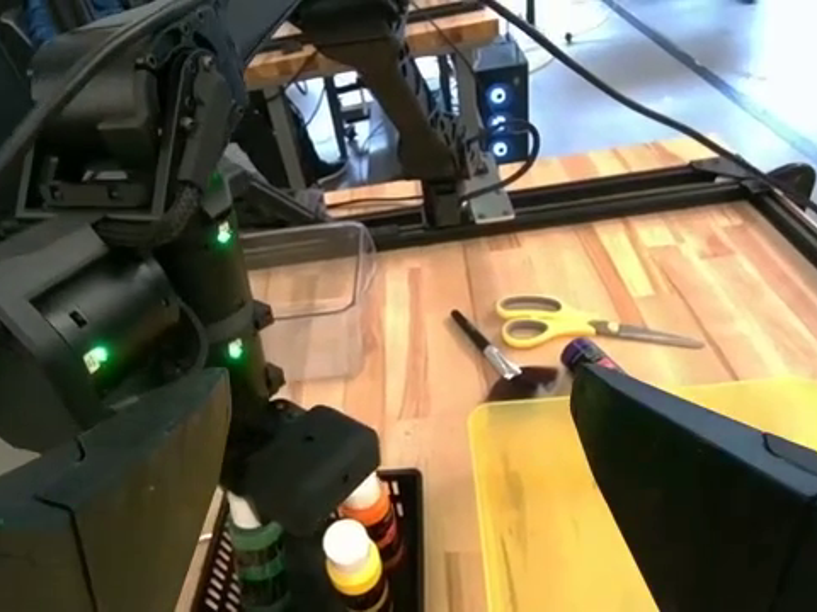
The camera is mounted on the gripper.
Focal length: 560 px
Centring the yellow tray seen at <557, 555> horizontally in the frame: does it need to travel right or left?
(A) left (B) right
Answer: (A) left
Should the gripper move to the right or to the left in order to line up with the paint bottle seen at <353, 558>?
(A) left (B) right
Answer: (A) left
